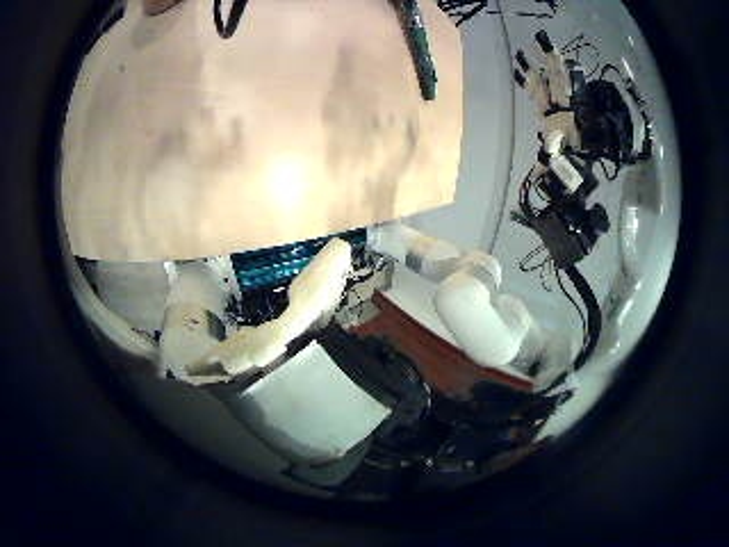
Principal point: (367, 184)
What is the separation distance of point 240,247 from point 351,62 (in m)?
0.376

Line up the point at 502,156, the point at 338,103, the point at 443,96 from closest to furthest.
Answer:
the point at 338,103
the point at 443,96
the point at 502,156

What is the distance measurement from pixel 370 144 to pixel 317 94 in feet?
0.466

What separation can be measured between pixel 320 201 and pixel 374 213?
143 mm

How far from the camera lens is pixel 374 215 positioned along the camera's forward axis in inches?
15.69

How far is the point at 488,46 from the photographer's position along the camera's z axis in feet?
2.544

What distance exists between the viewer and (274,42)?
0.191 metres

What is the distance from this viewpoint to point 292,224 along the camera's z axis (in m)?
0.278

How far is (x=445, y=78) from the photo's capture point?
48.8 centimetres

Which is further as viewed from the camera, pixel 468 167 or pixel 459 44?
pixel 468 167

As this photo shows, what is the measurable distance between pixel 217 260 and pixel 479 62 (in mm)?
1520

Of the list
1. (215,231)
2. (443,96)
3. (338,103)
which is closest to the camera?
(215,231)

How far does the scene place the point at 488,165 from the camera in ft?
2.989

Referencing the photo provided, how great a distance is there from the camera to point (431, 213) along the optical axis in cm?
120.6

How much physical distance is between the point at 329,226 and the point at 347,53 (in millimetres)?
331

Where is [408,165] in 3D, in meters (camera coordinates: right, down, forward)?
(0.110, -0.051, 0.443)

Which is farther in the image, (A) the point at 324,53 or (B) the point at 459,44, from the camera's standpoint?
(B) the point at 459,44

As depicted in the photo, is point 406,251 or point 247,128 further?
point 406,251

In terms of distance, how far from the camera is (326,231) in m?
0.324

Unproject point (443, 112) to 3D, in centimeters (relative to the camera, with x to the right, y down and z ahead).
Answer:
(24.8, -23.5, 51.0)

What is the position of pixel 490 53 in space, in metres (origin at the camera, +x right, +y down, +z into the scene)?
(0.808, -0.857, 0.778)

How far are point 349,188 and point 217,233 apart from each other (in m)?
0.244

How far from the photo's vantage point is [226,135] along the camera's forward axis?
0.189 meters
